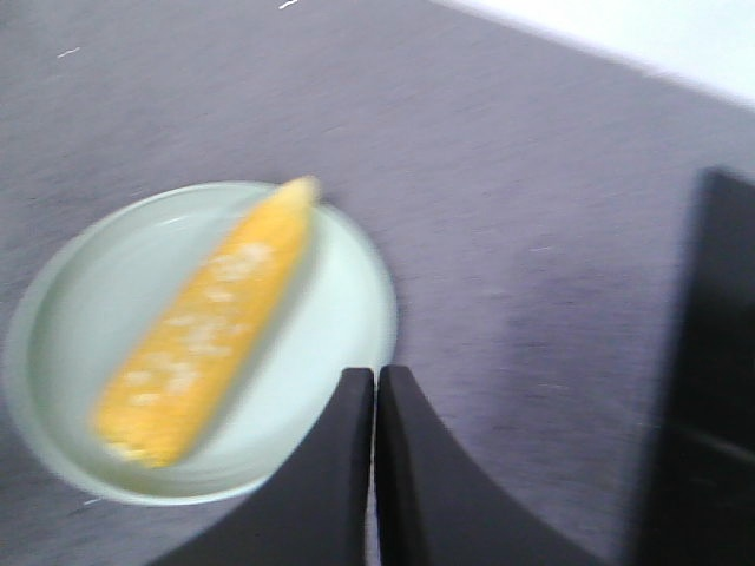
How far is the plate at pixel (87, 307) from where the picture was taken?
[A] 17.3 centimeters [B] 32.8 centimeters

B

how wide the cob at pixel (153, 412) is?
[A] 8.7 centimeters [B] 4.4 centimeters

B

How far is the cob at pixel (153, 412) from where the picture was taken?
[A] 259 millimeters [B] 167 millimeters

A

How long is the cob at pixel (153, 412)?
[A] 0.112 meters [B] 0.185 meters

B

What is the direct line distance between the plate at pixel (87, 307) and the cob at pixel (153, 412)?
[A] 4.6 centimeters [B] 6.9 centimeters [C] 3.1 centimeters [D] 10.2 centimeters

D

